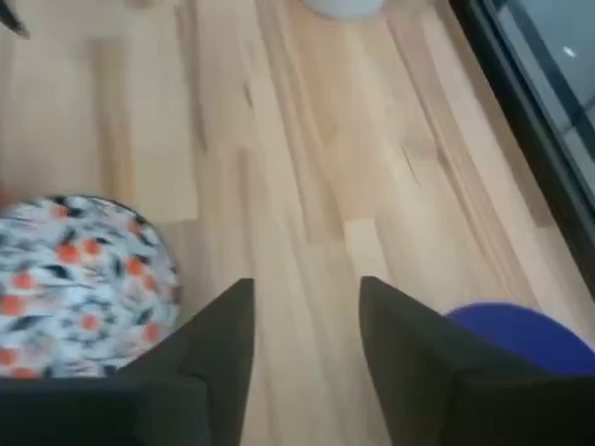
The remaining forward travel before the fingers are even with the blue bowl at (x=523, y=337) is 9.3 cm.
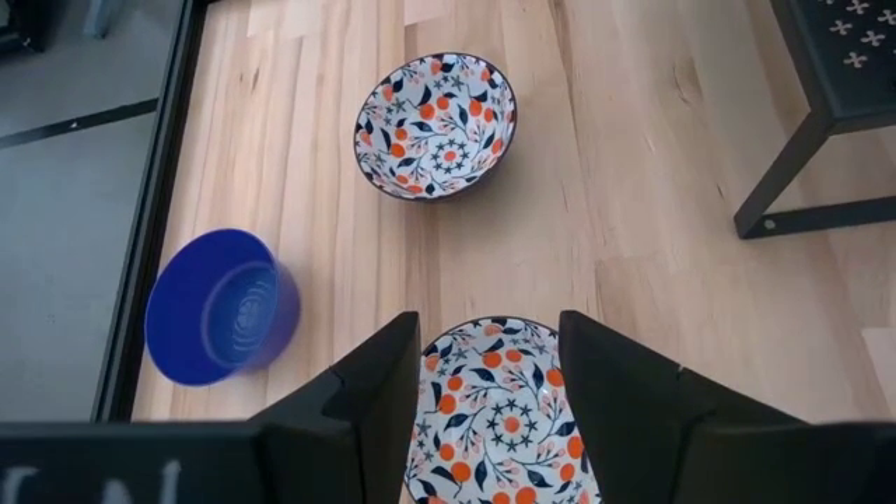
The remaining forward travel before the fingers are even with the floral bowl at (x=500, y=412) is 14.1 cm.
